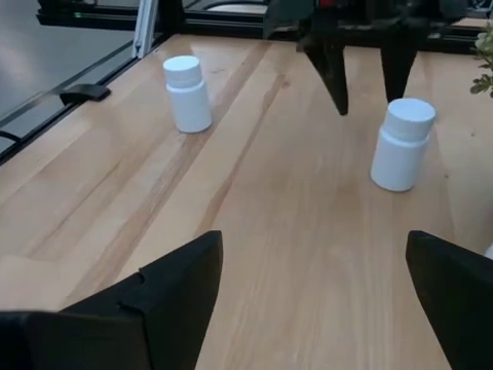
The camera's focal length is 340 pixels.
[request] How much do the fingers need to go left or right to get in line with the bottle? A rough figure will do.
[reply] Right 8 cm.
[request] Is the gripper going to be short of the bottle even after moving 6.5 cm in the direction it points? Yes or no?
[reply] Yes.
